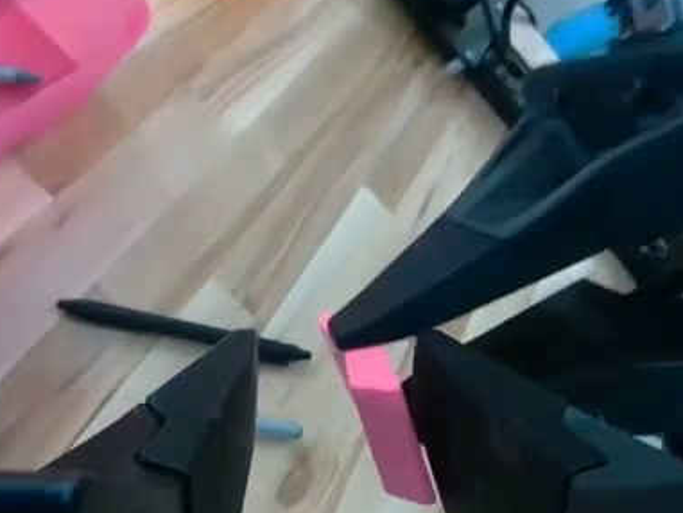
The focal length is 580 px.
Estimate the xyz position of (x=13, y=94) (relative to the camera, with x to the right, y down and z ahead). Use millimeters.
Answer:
(-171, -85, 288)

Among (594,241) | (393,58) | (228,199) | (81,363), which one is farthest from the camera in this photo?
(393,58)

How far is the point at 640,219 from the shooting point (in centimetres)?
11.6

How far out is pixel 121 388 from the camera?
27.8 centimetres

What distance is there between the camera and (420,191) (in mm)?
470

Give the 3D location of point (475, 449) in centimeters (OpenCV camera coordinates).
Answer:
(1.8, 2.6, 8.1)

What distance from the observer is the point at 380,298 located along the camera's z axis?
12.0 centimetres

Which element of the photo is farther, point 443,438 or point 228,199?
point 228,199

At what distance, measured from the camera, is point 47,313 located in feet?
0.877

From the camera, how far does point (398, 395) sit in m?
0.110

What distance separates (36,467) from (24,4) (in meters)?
0.243

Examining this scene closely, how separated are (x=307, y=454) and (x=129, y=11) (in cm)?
25.5

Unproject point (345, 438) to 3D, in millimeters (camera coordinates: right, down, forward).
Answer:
(1, 110, 351)

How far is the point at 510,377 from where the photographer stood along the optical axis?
3.39 inches

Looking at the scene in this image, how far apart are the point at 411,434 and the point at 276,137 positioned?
31.1cm

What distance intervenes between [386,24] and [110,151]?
0.298m

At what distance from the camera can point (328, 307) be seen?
1.230 feet

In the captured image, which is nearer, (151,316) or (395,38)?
(151,316)

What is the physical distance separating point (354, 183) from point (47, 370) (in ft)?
0.802

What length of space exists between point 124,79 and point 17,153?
8.2cm

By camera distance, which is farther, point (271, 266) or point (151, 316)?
point (271, 266)

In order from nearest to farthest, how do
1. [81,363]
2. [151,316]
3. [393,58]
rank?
[81,363] < [151,316] < [393,58]

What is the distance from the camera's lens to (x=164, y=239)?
0.317m
